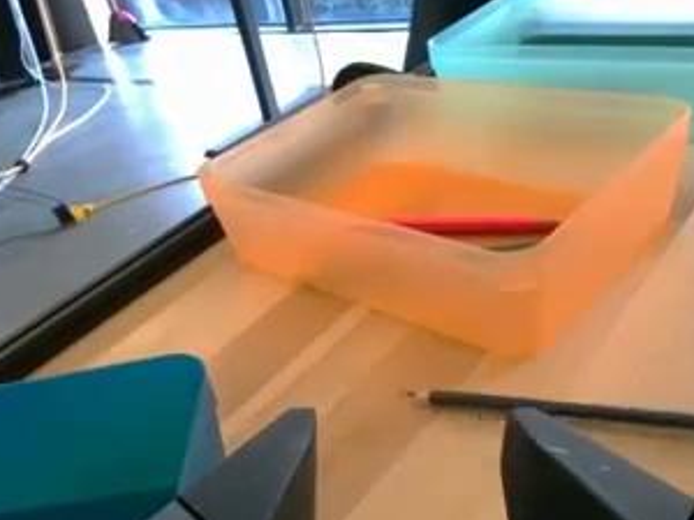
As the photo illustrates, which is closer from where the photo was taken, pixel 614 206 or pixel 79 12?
pixel 614 206

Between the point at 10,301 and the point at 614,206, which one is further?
the point at 10,301

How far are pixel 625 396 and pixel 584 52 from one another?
334mm

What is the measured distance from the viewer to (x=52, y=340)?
18.42 inches

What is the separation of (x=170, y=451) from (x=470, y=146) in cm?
33.4

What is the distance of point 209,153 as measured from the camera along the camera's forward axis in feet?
10.668

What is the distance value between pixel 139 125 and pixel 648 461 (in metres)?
3.815

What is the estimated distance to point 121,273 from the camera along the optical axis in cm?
51.4

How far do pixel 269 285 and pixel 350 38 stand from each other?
3.449 m

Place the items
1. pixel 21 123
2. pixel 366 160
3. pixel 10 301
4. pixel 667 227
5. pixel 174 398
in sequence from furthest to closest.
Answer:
pixel 21 123 → pixel 10 301 → pixel 366 160 → pixel 667 227 → pixel 174 398

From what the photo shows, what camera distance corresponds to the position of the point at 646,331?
0.376 metres

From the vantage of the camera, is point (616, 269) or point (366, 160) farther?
point (366, 160)

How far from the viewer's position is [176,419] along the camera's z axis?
1.087 ft

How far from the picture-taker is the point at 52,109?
4.370 meters

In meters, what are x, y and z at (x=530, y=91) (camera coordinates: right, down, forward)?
(0.122, -0.111, 0.510)

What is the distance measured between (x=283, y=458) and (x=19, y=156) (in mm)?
3998

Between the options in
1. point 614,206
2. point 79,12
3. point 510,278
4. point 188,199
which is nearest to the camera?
point 510,278

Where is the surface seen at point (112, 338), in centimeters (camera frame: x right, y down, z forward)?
(-14.9, 5.0, 47.2)

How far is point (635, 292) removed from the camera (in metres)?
0.405

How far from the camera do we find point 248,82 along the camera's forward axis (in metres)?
4.129

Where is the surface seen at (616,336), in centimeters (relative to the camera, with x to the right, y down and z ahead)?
(13.6, 3.9, 37.8)

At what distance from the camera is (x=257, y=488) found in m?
0.077
